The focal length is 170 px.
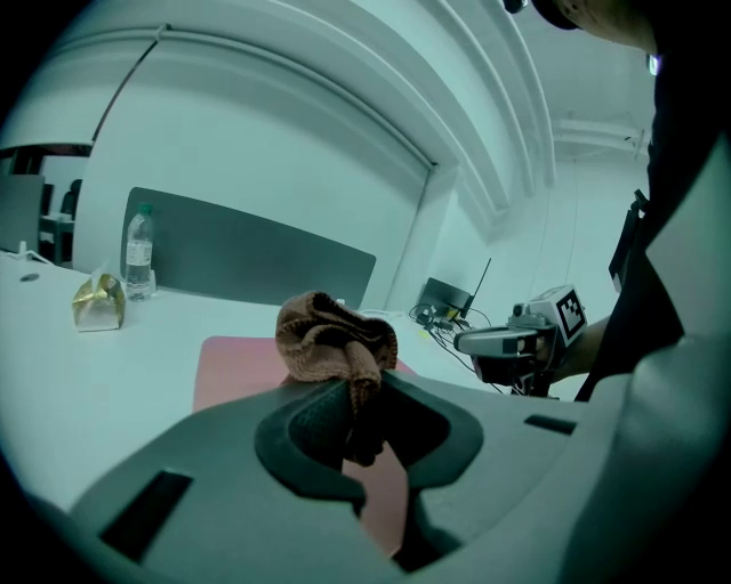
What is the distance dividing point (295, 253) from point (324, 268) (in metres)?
0.111

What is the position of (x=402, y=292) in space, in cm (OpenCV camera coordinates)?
(24.6, 1.1, 110.9)

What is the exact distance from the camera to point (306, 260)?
1.696ft

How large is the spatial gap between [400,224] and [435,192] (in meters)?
0.341

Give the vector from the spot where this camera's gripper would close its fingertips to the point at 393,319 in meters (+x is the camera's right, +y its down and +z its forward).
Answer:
(0.125, 0.083, 0.681)

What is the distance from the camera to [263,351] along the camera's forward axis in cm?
30.0

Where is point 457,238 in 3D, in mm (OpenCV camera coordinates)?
(695, -392, 1178)

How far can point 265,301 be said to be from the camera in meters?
0.488

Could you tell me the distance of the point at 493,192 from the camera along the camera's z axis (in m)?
1.273

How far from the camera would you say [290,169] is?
609mm

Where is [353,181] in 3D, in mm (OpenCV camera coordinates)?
(-57, -550, 783)

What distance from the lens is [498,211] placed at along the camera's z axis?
150.9 cm

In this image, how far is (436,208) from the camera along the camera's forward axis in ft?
3.270

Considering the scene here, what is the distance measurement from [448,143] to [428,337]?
113.8 centimetres

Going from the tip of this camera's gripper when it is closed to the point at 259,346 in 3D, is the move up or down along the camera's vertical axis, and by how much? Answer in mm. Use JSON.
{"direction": "down", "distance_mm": 60}

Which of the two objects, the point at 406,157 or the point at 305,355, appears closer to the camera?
the point at 305,355

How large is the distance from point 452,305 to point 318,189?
3.907ft

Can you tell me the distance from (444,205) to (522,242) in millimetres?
1137

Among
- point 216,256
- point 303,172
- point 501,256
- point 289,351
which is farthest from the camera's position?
point 501,256

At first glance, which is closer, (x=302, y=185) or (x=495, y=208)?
(x=302, y=185)

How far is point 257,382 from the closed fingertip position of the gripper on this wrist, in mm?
230

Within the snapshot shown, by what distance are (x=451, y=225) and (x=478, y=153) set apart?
64.3 centimetres

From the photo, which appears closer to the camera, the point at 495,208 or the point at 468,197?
the point at 468,197

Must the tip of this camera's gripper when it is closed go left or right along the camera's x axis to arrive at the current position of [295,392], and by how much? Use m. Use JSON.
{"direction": "left", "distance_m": 0.038}

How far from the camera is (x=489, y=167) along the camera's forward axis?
1.009m

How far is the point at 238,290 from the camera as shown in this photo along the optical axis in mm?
429

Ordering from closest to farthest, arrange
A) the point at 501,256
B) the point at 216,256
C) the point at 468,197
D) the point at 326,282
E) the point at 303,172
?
1. the point at 216,256
2. the point at 326,282
3. the point at 303,172
4. the point at 468,197
5. the point at 501,256
